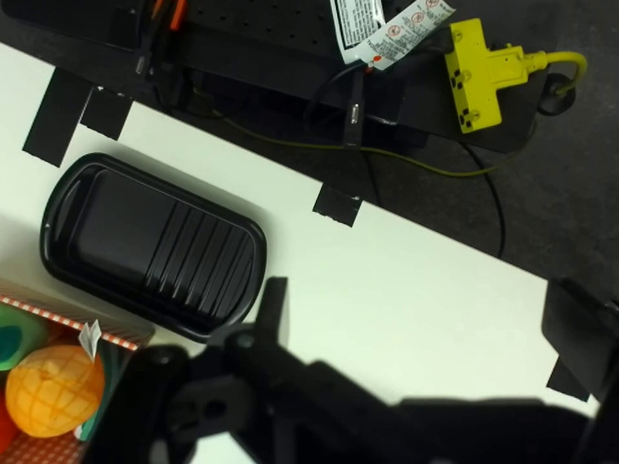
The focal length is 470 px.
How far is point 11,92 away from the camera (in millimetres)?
567

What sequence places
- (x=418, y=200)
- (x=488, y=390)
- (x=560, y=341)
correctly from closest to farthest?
1. (x=560, y=341)
2. (x=488, y=390)
3. (x=418, y=200)

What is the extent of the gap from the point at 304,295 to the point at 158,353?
449mm

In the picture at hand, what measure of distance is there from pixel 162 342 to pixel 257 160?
244 millimetres

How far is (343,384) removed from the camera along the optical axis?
9.2 centimetres

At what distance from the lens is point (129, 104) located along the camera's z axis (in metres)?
0.556

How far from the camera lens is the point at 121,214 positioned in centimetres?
56.4

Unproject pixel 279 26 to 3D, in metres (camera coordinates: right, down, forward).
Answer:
(-0.032, -0.221, 0.510)

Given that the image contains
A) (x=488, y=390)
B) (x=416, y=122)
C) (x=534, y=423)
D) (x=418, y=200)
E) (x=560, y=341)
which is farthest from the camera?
(x=418, y=200)

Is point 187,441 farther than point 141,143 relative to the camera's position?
No

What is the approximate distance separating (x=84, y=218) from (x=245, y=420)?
52.0 centimetres

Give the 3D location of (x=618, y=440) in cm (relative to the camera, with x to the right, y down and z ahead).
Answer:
(4.9, 3.3, 7.3)

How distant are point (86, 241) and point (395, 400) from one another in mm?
411

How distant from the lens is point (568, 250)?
129.8 cm

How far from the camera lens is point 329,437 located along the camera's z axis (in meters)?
0.081

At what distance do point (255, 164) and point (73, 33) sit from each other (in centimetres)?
25.2

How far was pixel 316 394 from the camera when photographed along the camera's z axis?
0.292 feet

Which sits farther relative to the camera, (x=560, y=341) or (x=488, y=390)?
(x=488, y=390)

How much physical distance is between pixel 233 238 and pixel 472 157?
3.086ft

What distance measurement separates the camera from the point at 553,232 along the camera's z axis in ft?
4.259

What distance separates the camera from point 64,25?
1.788 ft

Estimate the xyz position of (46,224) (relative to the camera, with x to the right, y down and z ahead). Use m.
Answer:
(-0.297, -0.008, 0.544)

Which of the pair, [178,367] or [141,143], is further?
[141,143]
